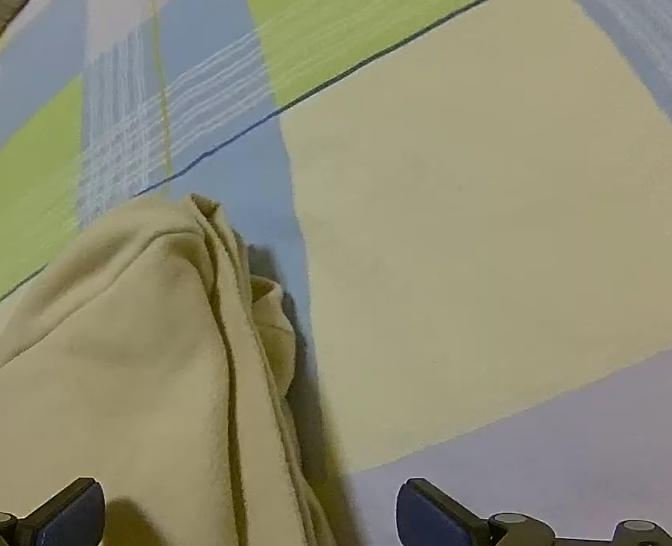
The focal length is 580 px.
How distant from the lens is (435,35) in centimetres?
24.3

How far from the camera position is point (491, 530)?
0.094 metres

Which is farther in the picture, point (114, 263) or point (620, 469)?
point (114, 263)

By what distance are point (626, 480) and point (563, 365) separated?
3.9cm

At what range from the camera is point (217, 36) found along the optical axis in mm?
332

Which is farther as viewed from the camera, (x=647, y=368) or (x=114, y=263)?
(x=114, y=263)

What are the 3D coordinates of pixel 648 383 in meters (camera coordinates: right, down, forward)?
(0.090, 0.028, 0.149)

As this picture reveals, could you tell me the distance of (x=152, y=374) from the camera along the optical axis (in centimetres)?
17.7

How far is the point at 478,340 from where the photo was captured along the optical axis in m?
0.180

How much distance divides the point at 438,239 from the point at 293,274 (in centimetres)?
5.9

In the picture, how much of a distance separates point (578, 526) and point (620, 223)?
0.298ft

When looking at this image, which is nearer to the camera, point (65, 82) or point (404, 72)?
point (404, 72)

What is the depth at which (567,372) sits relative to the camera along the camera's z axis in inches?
6.38

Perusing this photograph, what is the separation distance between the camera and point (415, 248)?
0.204 meters

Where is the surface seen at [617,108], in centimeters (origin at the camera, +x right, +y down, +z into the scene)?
(10.0, -5.9, 18.6)

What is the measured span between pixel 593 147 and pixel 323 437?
0.135 meters

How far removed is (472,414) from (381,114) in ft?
0.421

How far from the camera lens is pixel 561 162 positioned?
190 mm

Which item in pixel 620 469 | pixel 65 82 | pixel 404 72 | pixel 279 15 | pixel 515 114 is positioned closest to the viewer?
pixel 620 469

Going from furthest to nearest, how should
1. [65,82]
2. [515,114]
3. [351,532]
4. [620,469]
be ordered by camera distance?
[65,82], [515,114], [351,532], [620,469]

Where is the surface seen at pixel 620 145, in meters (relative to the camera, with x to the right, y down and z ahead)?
(0.097, -0.045, 0.180)

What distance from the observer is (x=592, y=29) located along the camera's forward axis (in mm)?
203

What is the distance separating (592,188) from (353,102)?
11.2 centimetres
